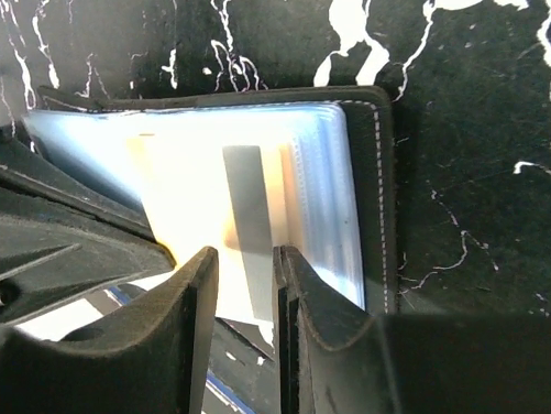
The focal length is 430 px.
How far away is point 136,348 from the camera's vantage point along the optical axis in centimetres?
6.1

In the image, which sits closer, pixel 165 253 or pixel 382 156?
pixel 382 156

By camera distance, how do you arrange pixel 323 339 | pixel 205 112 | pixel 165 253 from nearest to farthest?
pixel 323 339 → pixel 205 112 → pixel 165 253

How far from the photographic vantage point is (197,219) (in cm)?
15.7

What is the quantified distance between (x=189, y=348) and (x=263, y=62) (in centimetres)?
9.2

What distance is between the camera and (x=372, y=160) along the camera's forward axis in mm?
121

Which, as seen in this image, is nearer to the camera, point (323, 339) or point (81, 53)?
point (323, 339)

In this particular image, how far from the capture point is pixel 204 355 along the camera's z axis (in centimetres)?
11.4

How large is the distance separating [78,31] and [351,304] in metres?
0.179

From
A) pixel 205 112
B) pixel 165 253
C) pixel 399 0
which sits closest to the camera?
pixel 399 0

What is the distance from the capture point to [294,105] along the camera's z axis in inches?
4.75

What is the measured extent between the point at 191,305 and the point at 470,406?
75mm

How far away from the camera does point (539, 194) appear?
107 millimetres

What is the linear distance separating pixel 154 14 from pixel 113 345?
5.22 inches

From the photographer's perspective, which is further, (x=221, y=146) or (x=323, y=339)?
(x=221, y=146)

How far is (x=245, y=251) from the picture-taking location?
157 mm

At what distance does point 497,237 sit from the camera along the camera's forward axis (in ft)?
0.390

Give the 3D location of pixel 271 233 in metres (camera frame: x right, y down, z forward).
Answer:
(-0.002, 0.009, 0.146)

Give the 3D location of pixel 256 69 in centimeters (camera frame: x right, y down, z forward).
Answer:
(-0.6, -4.5, 14.2)

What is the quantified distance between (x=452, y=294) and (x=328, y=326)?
74mm

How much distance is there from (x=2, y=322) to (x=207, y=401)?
0.572ft

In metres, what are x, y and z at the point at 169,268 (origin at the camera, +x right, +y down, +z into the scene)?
(-0.042, 0.024, 0.171)

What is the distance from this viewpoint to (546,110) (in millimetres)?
98
